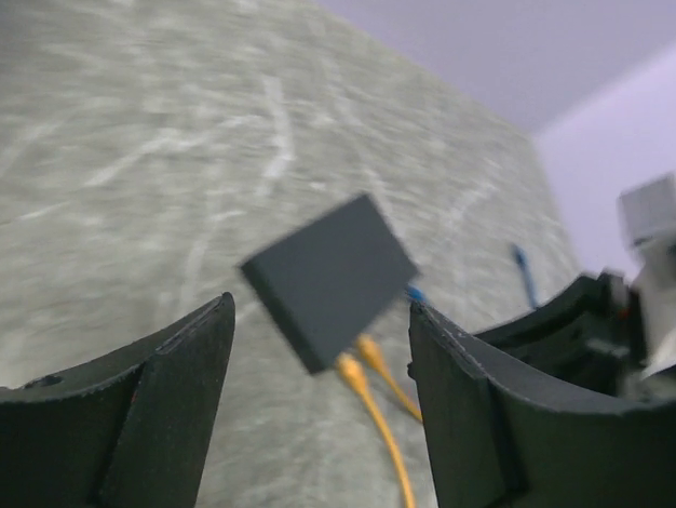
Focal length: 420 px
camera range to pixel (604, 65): 0.743 m
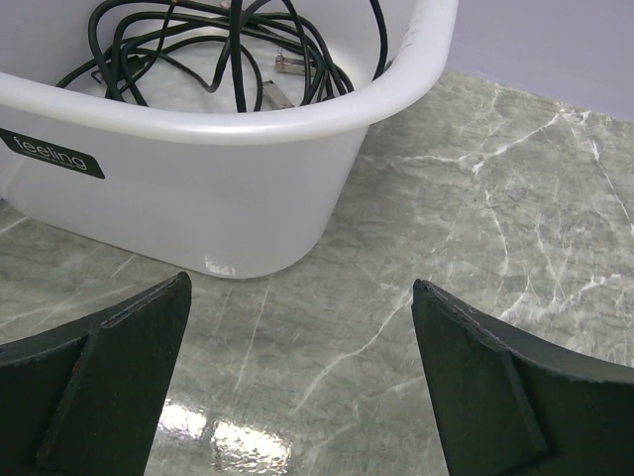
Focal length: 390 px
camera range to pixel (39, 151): 0.165 m
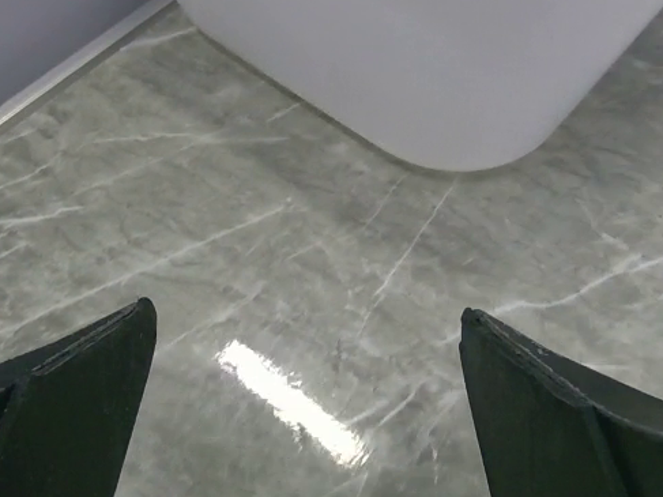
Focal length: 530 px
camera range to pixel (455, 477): 0.202 m
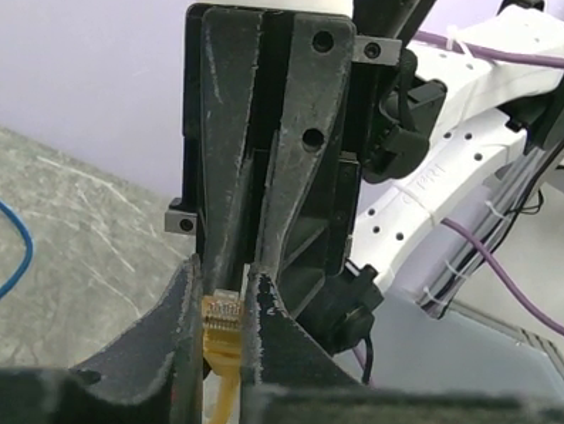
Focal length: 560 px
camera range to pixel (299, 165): 0.180 m
